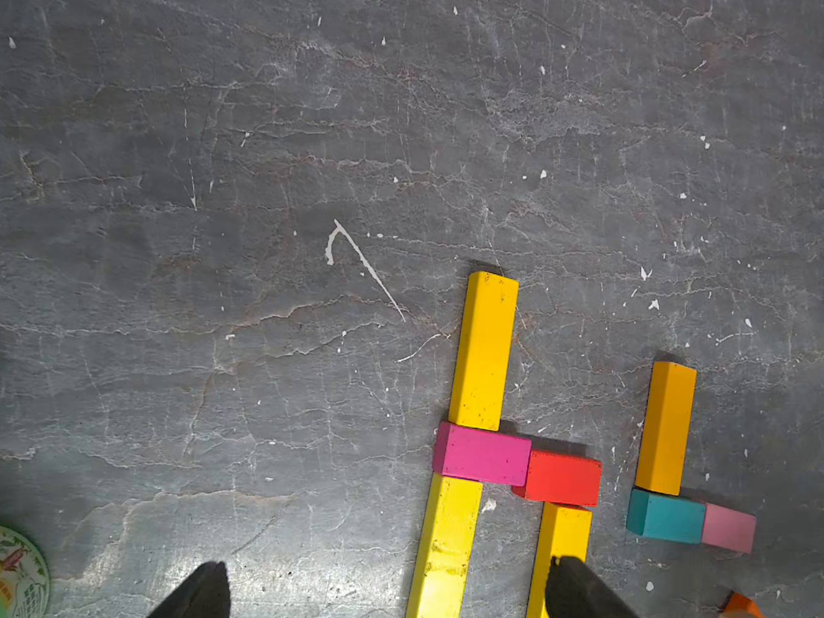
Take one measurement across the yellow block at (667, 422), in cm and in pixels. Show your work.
True size ≈ 9.0 cm
Edges: (656, 492), (677, 364)
Size in pixels = √((677 - 656)² + (492 - 364)²) = 130 px
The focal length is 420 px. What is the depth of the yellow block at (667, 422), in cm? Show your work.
Distance = focal length · true size / size in pixels = 420 · 9.0 / 130 = 29.1 cm
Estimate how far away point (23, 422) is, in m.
0.196
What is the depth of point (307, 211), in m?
0.240
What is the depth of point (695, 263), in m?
0.340
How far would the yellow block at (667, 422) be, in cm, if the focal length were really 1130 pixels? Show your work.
Distance = focal length · true size / size in pixels = 1130 · 9.0 / 130 = 78.2 cm
